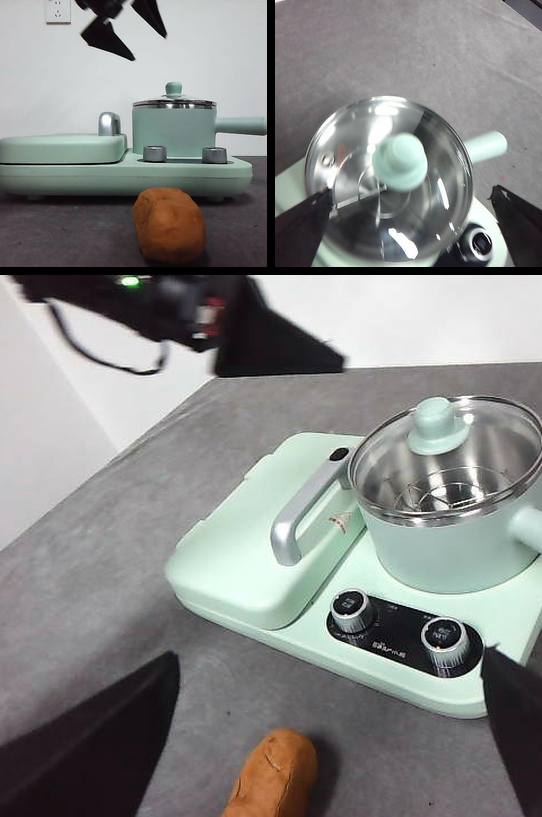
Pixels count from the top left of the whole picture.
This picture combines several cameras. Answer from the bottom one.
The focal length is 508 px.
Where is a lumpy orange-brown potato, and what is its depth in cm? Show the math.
Pixel: (274, 779)
Edges: (242, 768), (310, 791)
Size in pixels = √((310 - 242)² + (791 - 768)²) = 72 px
Physical size ≈ 5.4 cm
Depth = focal length × physical size / size in pixels = 508 × 5.4 / 72 = 38.1 cm
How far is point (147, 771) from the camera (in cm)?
10.6
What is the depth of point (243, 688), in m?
0.490
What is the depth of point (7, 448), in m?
1.413
